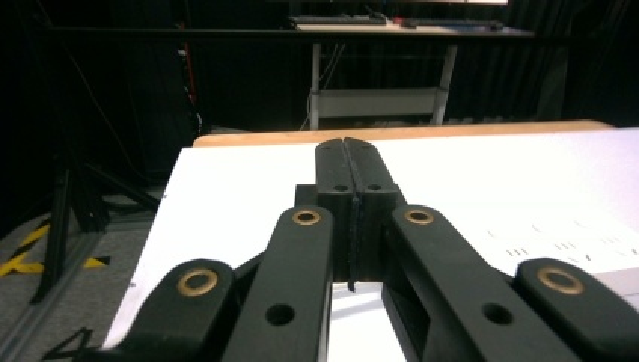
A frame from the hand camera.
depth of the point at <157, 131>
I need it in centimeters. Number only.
151

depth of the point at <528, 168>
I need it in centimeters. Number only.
45

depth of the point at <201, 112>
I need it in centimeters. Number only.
204

